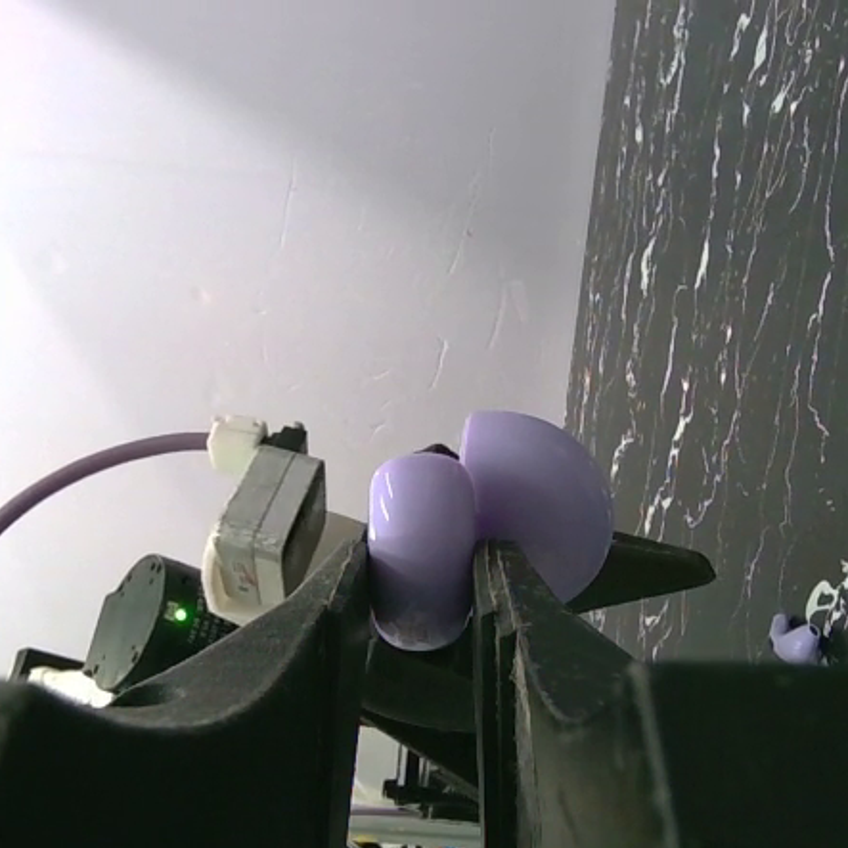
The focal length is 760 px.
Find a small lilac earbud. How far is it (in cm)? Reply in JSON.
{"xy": [791, 642], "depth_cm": 27.0}
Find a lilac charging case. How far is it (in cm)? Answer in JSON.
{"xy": [424, 536], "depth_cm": 13.2}
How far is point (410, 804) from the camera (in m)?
0.584
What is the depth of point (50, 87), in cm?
77.9
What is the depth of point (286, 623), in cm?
9.7
